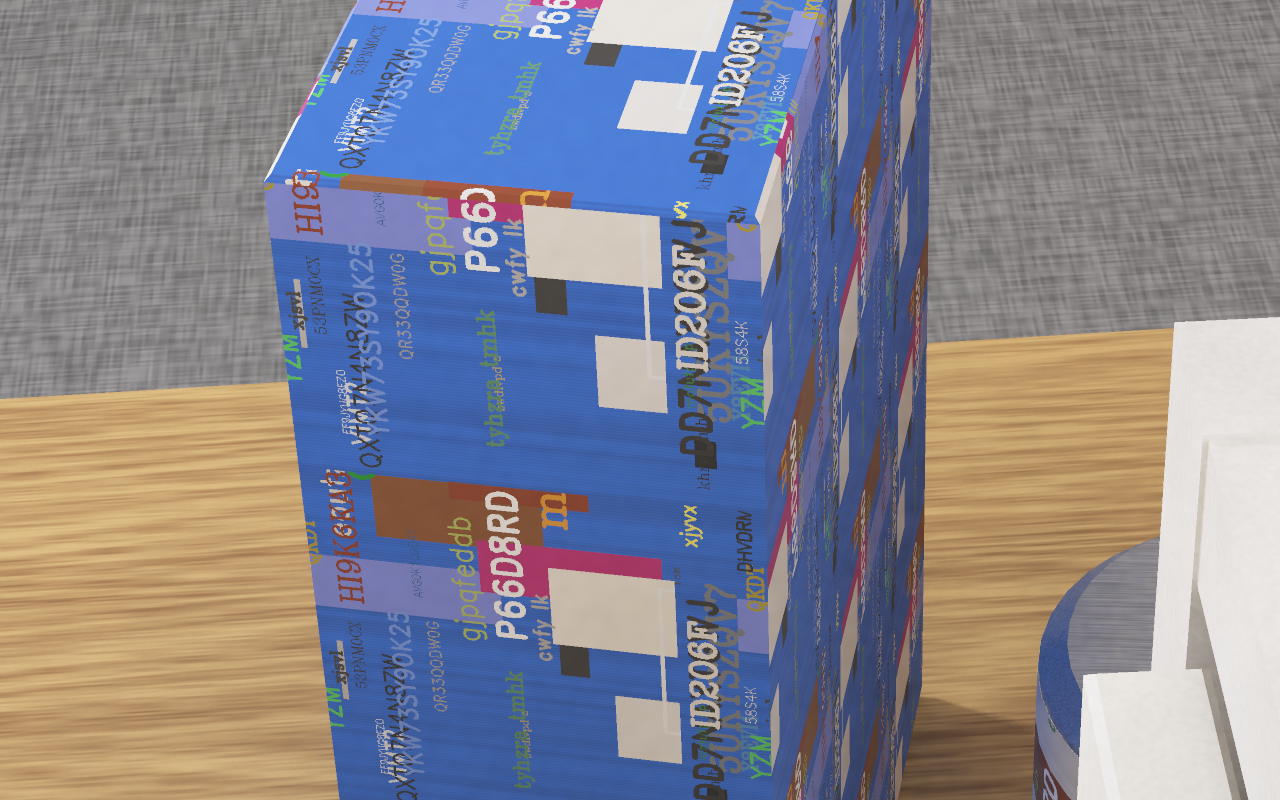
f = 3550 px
Looking at pixel column 327, row 666 and pixel column 313, row 618, what sits nearer the lens is pixel column 327, row 666.
Relative to the camera, pixel column 660, row 623 sits at a depth of 478 mm.
The camera is separated from pixel column 342, row 425 by 468 mm.
The distance between the lens and pixel column 632, row 755 is 494 mm.
